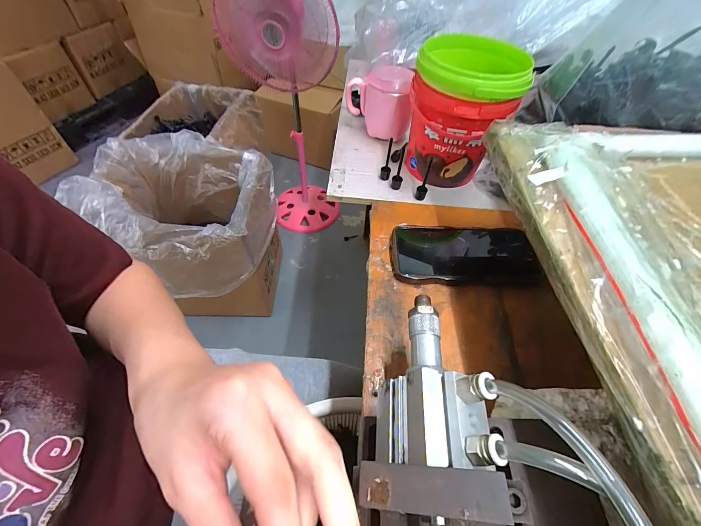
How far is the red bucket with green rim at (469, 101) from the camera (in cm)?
41.1
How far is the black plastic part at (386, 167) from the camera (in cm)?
42.6
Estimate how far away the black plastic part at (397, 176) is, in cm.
41.9
